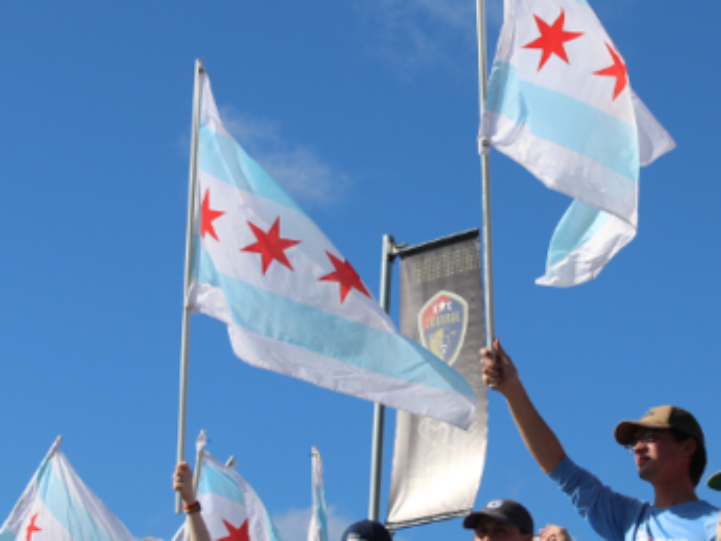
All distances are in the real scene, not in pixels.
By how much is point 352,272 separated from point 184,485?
6.23ft

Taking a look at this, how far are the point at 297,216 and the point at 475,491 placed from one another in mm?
3007

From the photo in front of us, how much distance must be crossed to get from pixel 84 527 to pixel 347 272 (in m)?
5.83

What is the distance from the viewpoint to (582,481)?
597cm

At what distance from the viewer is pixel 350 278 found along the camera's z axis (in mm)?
8738

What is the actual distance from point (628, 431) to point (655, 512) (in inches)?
12.7

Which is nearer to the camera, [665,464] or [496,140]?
[665,464]

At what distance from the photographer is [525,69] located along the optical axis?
27.6 ft

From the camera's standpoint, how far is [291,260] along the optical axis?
28.6 ft

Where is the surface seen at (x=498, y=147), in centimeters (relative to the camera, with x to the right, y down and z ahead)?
(73, -65, 818)

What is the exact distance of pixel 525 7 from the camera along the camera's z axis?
28.2ft

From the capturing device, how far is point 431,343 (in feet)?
41.3

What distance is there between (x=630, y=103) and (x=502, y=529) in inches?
116

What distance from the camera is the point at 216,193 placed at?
9.12 meters

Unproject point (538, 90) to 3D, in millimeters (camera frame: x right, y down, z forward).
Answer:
(959, -967, 8334)

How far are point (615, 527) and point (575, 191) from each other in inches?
102

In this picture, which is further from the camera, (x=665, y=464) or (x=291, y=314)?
(x=291, y=314)

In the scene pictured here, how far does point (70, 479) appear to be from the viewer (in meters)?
13.7

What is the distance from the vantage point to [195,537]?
23.2ft

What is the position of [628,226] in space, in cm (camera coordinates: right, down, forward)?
(139, -23, 795)
